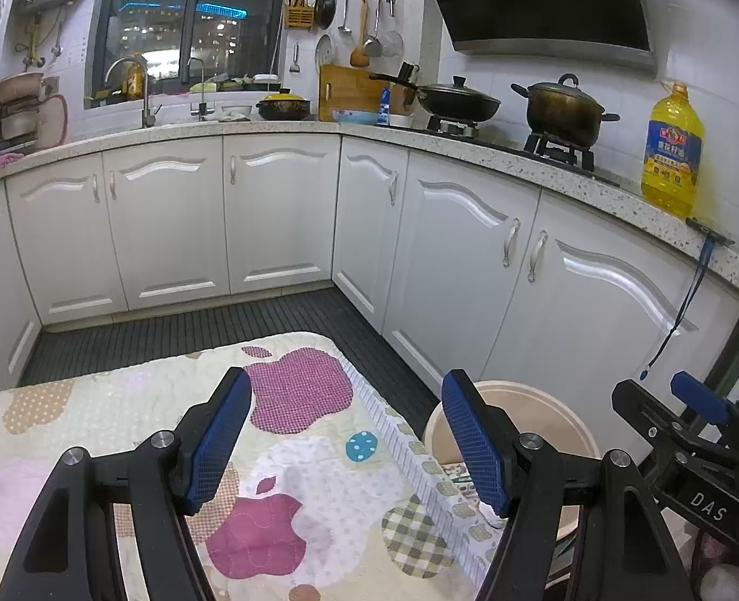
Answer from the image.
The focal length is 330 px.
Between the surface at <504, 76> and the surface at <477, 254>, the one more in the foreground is the surface at <477, 254>.
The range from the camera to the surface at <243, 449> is 26 cm.
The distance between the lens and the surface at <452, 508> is 23 cm.
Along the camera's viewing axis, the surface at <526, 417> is 47 cm out.
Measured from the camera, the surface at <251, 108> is 131 cm away.
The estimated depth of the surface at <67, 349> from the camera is 89 cm.
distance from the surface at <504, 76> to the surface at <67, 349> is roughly 207 cm
